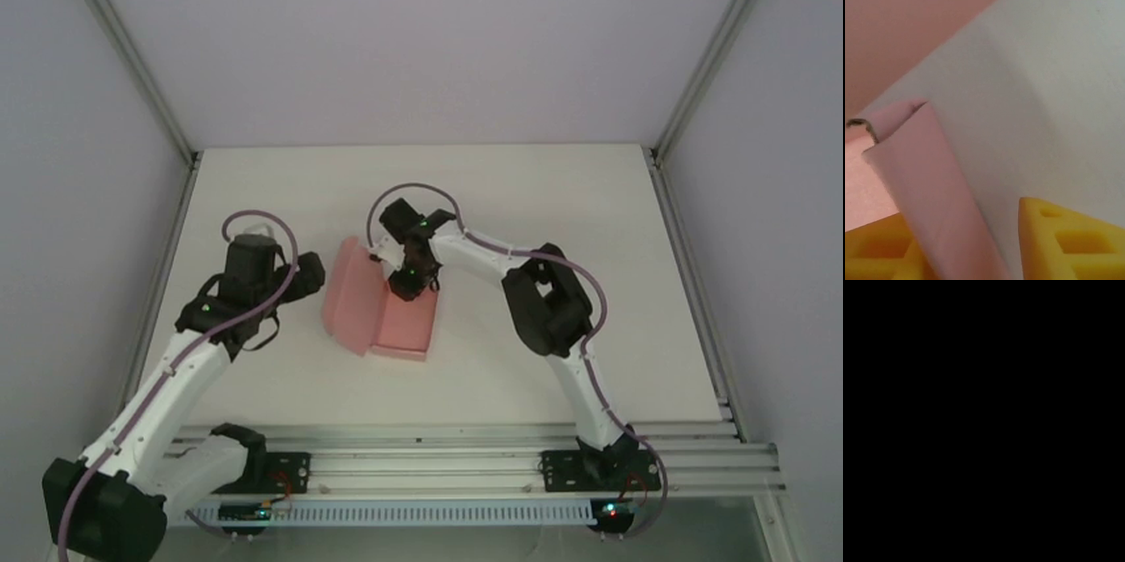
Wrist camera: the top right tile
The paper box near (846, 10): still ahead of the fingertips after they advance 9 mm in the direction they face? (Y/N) Y
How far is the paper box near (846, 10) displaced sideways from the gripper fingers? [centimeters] 4.0 cm left
